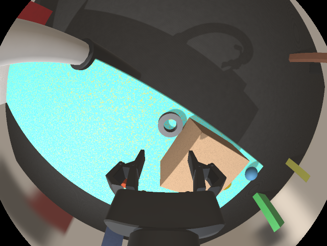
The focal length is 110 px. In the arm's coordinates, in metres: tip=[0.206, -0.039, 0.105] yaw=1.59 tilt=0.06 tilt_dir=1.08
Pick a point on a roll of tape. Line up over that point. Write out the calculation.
Roll of tape: pixel (171, 131)
Spot straight below the gripper: (164, 124)
Gap right in the image ≈ 0.018 m
Gap up in the image ≈ -0.012 m
Image right, in the arm's axes = (cos(yaw), sin(yaw)) = (cos(1.59), sin(1.59)) = (-0.019, 1.000)
Image up, in the arm's axes = (-sin(yaw), cos(yaw)) = (-1.000, -0.019)
Move = gap right × image right + gap up × image up = 0.018 × (-0.019, 1.000) + (-0.012) × (-1.000, -0.019) = (0.012, 0.018) m
Target = tip + move = (0.206, -0.039) + (0.012, 0.018) = (0.218, -0.021) m
Distance to move = √(0.012² + 0.018²) = 0.022 m
Lined up before the move (within 0.02 m)? 0.022 ≥ 0.02, so no
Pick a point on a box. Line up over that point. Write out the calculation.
Box: pixel (204, 153)
Spot straight below the gripper: (164, 124)
Gap right in the image ≈ 0.074 m
Gap up in the image ≈ -0.023 m
Image right, in the arm's axes = (cos(yaw), sin(yaw)) = (cos(1.59), sin(1.59)) = (-0.019, 1.000)
Image up, in the arm's axes = (-sin(yaw), cos(yaw)) = (-1.000, -0.019)
Move = gap right × image right + gap up × image up = 0.074 × (-0.019, 1.000) + (-0.023) × (-1.000, -0.019) = (0.022, 0.074) m
Target = tip + move = (0.206, -0.039) + (0.022, 0.074) = (0.228, 0.035) m
Distance to move = √(0.022² + 0.074²) = 0.077 m
Lined up before the move (within 0.02 m)? 0.077 ≥ 0.02, so no
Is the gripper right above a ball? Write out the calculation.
Ball: pixel (251, 173)
Spot straight below the gripper: (164, 124)
Gap right in the image ≈ 0.327 m
Gap up in the image ≈ -0.180 m
Image right, in the arm's axes = (cos(yaw), sin(yaw)) = (cos(1.59), sin(1.59)) = (-0.019, 1.000)
Image up, in the arm's axes = (-sin(yaw), cos(yaw)) = (-1.000, -0.019)
Move = gap right × image right + gap up × image up = 0.327 × (-0.019, 1.000) + (-0.180) × (-1.000, -0.019) = (0.174, 0.330) m
Target = tip + move = (0.206, -0.039) + (0.174, 0.330) = (0.380, 0.291) m
Distance to move = √(0.174² + 0.330²) = 0.373 m
Lined up (within 0.02 m)? 0.373 ≥ 0.02, so no
